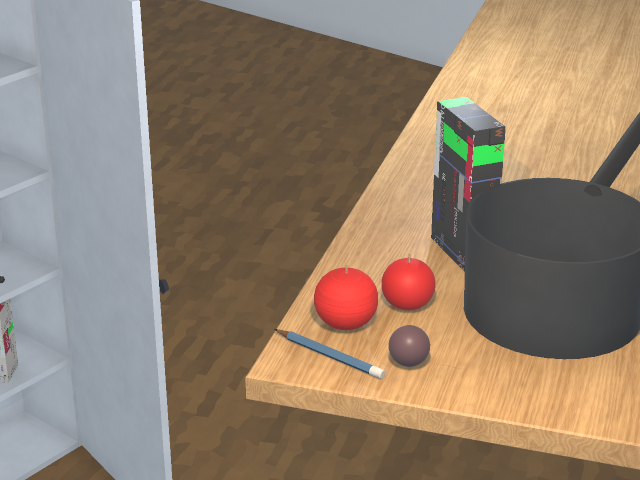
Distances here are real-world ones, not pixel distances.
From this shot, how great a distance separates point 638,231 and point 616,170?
0.308 feet

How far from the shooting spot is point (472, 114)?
146.5 cm

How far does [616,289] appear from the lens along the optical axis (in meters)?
1.320

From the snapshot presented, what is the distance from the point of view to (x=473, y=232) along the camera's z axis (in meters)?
1.356

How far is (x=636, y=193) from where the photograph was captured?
1.695 meters

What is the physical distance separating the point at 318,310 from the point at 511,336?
20.4 cm

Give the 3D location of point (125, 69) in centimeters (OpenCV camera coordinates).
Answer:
(-30.8, -27.0, 206.1)

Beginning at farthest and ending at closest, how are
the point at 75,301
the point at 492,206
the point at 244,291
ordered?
the point at 244,291
the point at 75,301
the point at 492,206

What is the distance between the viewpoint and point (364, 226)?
5.292ft

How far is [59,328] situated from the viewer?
260.0 cm

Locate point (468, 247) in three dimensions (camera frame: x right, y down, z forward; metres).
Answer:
(0.157, 0.008, 1.380)

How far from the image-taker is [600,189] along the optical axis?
4.759 feet

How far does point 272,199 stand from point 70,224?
136.8cm

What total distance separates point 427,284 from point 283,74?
3309mm

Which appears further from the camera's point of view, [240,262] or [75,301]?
[240,262]

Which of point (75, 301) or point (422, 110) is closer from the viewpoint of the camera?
point (422, 110)

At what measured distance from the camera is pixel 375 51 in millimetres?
4857

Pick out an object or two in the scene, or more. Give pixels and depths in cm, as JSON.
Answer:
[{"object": "ball", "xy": [409, 346], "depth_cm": 131.0}, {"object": "pencil", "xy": [333, 353], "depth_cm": 134.3}]
